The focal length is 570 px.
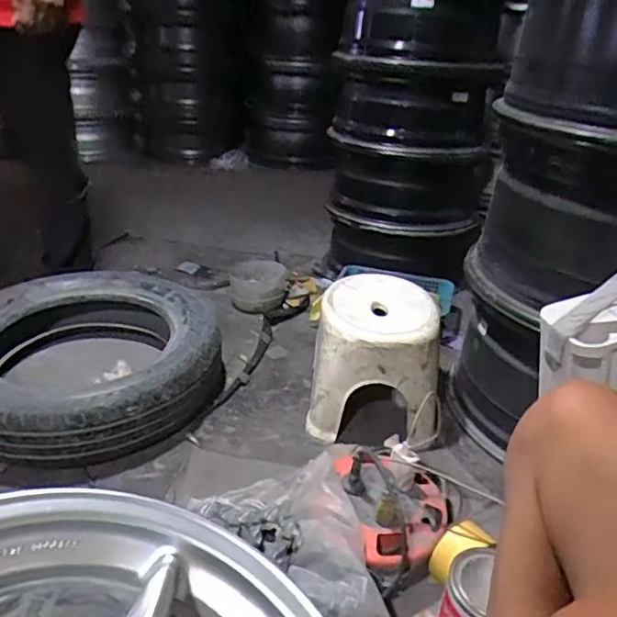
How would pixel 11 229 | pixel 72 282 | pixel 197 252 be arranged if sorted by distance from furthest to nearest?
pixel 197 252
pixel 11 229
pixel 72 282

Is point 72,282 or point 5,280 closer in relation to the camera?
point 72,282

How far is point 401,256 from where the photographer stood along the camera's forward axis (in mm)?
1480

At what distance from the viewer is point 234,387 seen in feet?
3.847

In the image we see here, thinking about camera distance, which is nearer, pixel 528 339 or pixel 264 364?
pixel 528 339

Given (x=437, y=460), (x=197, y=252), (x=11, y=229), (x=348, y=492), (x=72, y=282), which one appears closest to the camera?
(x=348, y=492)

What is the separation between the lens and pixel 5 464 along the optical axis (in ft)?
3.123

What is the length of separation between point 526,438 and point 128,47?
7.308 ft

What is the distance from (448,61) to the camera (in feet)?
3.886

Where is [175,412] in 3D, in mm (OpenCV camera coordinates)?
(-235, 184, 1004)

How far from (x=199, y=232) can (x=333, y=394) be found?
2.600 feet

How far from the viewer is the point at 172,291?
1222 millimetres

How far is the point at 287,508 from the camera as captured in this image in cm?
83.8

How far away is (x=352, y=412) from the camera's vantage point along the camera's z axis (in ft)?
3.809

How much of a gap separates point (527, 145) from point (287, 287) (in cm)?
77.1

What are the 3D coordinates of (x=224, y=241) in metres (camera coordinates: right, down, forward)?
(-0.254, -0.201, 1.717)

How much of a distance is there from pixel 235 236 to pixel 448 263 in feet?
2.106

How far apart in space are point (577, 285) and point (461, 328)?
0.571 metres

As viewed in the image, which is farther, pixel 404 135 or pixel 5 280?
pixel 5 280

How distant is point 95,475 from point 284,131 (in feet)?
4.584

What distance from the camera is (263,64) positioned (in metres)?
1.819

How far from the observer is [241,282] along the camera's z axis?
143.0cm

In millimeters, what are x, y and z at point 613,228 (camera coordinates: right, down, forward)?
(418, -110, 778)
